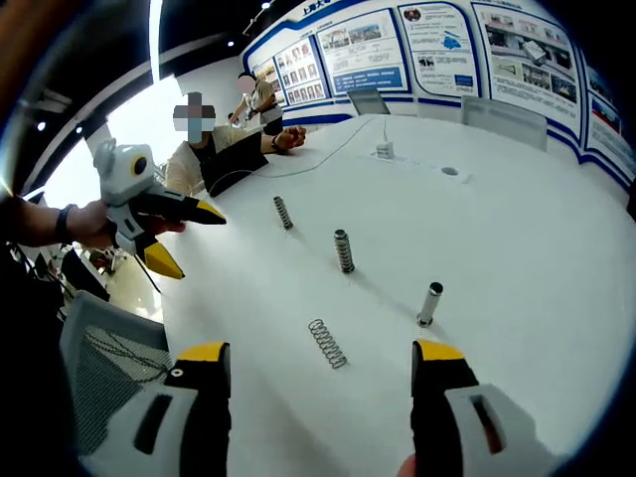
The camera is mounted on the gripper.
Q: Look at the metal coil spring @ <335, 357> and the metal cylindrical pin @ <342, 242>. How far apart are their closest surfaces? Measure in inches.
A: 2.6 inches.
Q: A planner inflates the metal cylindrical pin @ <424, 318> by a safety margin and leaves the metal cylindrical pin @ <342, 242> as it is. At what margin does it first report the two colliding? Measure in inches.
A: 3.7 inches.
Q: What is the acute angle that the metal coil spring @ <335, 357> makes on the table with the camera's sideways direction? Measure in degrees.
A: 64°.
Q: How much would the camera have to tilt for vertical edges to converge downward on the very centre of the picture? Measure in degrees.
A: 51°.
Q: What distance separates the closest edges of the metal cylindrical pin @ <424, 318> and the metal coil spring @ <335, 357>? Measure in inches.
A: 3.0 inches.
